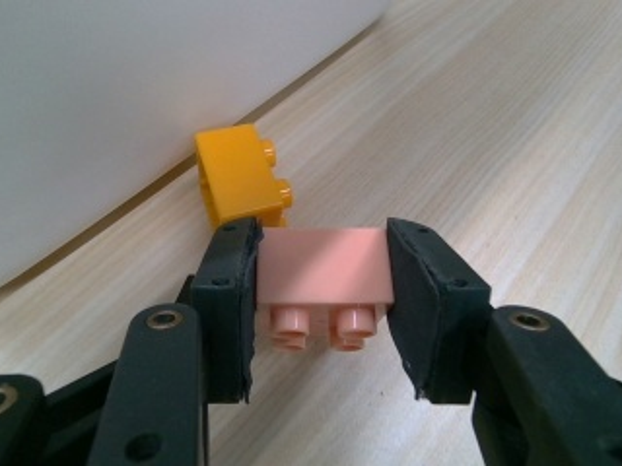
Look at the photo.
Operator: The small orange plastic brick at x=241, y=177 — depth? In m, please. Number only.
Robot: 0.123
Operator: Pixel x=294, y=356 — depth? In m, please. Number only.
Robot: 0.133
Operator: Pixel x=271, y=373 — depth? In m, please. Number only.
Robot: 0.129
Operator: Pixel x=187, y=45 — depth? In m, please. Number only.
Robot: 0.106
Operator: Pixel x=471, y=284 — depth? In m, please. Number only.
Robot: 0.075
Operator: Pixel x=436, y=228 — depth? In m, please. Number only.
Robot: 0.164
